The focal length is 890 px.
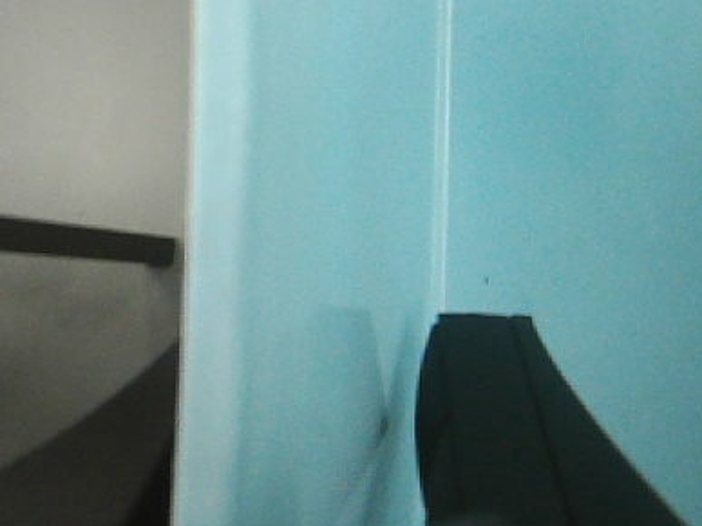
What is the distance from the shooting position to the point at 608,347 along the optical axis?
0.611ft

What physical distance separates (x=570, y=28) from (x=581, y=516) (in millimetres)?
129

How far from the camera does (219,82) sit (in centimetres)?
6.8

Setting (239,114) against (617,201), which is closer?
(239,114)

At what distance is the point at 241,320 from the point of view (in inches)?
2.75

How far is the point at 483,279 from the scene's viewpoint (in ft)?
0.62

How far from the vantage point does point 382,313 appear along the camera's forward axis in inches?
5.01

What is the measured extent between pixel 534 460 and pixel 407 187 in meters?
0.08

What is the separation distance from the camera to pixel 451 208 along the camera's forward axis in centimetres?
19.0

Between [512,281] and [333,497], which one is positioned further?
[512,281]

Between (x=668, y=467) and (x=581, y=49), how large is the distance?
8.6 cm

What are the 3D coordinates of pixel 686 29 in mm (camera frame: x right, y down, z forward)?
(66, -46, 173)

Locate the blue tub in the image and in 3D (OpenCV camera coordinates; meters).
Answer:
(668, 55), at (0.063, -0.041, 0.174)

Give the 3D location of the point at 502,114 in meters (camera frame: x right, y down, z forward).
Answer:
(0.032, -0.031, 0.187)

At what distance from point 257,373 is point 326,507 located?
29 millimetres

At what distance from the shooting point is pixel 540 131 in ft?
0.61

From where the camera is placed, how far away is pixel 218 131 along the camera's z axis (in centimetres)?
6.6

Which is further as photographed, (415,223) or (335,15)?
(415,223)
